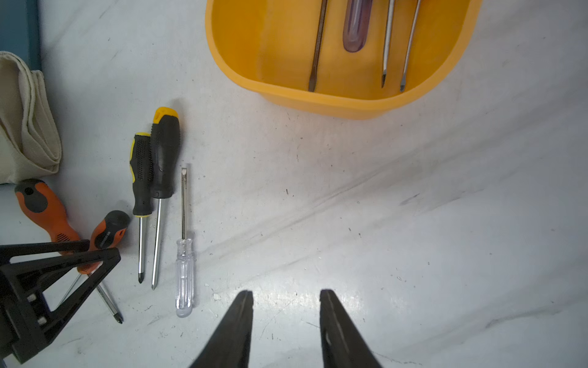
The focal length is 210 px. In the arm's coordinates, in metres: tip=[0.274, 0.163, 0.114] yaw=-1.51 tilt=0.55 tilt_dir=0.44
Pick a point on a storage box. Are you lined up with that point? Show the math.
Storage box: at (318, 101)
Where the gripper would land: (311, 247)
Gap right in the picture ≈ 0.011 m
Gap up in the picture ≈ 0.101 m
Picture right, in the arm's axes = (cos(yaw), sin(yaw)) = (cos(-1.51), sin(-1.51)) = (0.061, -0.998)
Picture up, in the arm's axes = (-sin(yaw), cos(yaw)) = (0.998, 0.061)
Move = gap right · picture right + gap up · picture up = 0.011 · (0.061, -0.998) + 0.101 · (0.998, 0.061) = (0.101, -0.005) m
Target = tip + move = (0.274, 0.163) + (0.101, -0.005) = (0.375, 0.158) m
Distance to move = √(0.101² + (-0.005)²) = 0.101 m
Lined up (within 0.02 m)? 0.101 ≥ 0.02, so no
